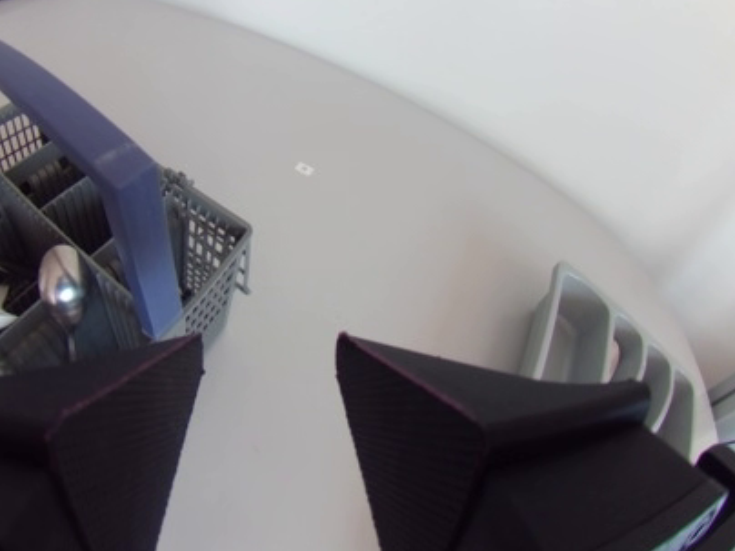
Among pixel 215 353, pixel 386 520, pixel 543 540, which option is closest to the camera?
pixel 543 540

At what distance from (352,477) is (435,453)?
0.763 ft

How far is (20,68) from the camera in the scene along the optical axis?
96 mm

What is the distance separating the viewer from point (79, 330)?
0.177 metres

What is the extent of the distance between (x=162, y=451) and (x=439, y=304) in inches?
13.10

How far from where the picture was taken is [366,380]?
10.6 cm

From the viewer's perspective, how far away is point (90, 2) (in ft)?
1.744

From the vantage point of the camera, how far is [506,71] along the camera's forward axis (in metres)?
0.540

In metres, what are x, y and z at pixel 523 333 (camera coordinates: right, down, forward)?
(0.166, 0.063, 0.414)

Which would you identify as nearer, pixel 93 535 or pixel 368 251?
pixel 93 535

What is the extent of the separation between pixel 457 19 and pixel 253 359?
52.7 cm

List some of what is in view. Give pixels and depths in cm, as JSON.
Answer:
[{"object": "spoon", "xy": [64, 284], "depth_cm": 15.8}]

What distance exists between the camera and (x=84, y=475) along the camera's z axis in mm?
46

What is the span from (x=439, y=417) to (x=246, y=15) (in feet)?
2.408

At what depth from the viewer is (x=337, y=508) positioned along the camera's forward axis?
25.8 centimetres

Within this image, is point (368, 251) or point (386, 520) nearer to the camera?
point (386, 520)

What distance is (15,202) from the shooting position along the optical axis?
17.5cm

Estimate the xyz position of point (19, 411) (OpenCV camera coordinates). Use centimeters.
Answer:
(-4.4, 2.0, 3.8)
